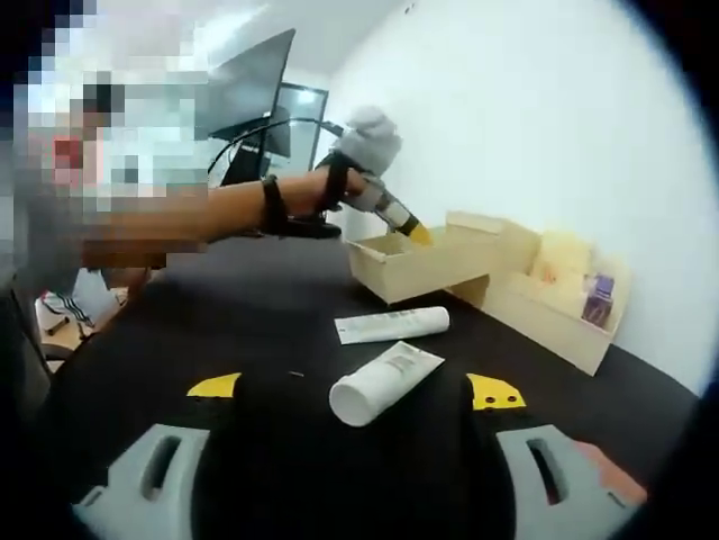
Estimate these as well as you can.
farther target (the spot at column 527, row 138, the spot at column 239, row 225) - The spot at column 527, row 138.
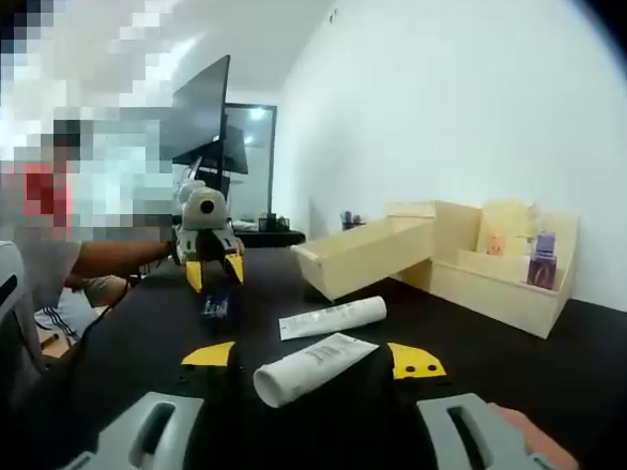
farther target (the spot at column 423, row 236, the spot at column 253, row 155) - The spot at column 253, row 155.
